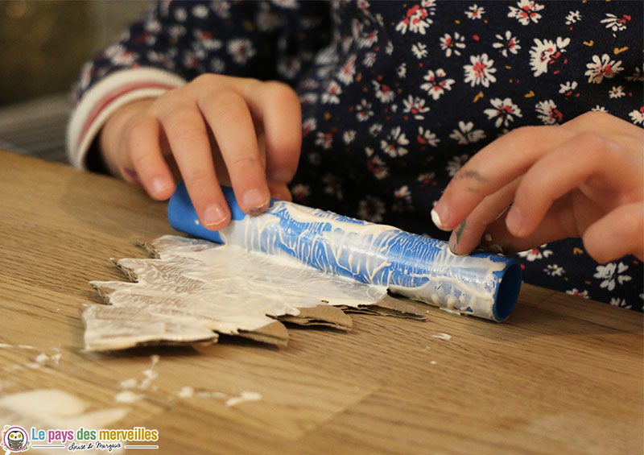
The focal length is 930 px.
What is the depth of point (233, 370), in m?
0.314
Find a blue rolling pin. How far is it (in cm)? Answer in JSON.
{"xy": [365, 254], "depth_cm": 37.6}
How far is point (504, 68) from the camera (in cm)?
44.9
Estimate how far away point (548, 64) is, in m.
0.438
